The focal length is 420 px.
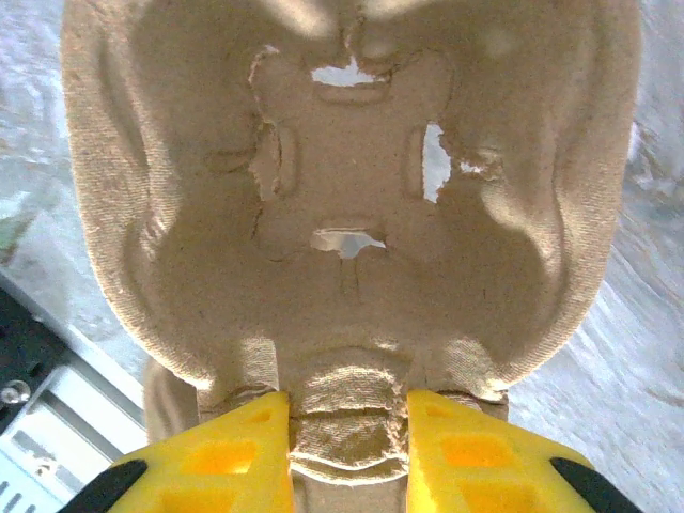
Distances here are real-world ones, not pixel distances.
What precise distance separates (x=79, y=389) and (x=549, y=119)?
290mm

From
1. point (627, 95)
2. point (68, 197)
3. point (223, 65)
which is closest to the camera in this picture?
point (627, 95)

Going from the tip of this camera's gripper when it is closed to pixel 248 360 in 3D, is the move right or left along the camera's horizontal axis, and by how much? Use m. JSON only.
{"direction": "left", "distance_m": 0.022}

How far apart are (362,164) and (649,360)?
8.70 inches

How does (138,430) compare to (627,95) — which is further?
(138,430)

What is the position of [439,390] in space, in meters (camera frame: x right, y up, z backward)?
(0.022, -0.030, -0.093)

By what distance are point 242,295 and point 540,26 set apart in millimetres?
83

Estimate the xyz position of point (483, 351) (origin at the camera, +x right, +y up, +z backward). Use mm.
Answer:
(31, -21, -91)

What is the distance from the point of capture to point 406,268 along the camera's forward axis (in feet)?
0.365

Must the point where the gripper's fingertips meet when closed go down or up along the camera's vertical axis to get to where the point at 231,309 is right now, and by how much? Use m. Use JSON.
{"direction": "up", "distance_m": 0.024}

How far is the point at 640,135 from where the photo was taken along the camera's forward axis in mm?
229

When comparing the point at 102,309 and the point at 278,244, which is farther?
the point at 102,309

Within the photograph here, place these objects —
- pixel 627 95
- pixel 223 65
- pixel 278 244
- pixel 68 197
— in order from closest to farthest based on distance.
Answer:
pixel 627 95
pixel 223 65
pixel 278 244
pixel 68 197

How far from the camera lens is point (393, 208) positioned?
0.119m

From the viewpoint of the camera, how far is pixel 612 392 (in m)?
0.235

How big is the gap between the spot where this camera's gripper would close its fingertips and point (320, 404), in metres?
0.008

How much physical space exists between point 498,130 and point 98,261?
0.280ft

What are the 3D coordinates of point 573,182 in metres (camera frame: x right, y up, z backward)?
(0.045, 0.014, -0.080)

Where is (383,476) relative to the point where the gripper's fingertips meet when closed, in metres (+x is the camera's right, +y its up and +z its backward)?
(0.008, -0.014, 0.000)

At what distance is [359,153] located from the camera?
0.116 m

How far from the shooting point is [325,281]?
104mm

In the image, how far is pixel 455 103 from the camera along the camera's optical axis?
0.105m

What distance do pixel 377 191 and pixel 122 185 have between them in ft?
0.215

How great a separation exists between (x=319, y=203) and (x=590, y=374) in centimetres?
20.5

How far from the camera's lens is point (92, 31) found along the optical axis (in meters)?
0.071

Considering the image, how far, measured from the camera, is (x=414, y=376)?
9.0 cm
